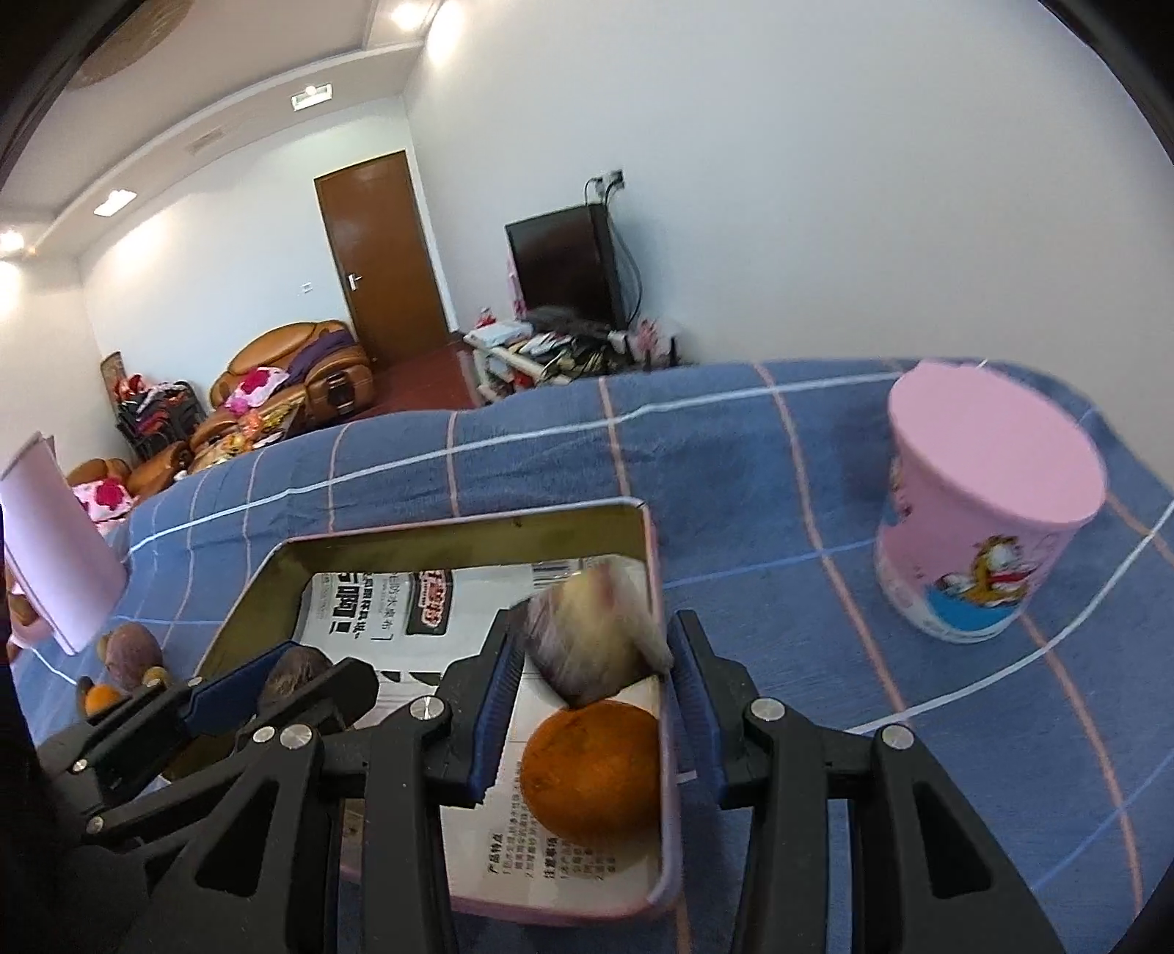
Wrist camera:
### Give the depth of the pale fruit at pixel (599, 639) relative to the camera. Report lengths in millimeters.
98 millimeters.

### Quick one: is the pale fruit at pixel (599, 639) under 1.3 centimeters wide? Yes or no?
No.

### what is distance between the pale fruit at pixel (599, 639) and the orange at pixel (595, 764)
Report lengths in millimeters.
39 millimeters.

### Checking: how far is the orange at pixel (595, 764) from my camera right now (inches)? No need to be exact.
4 inches.

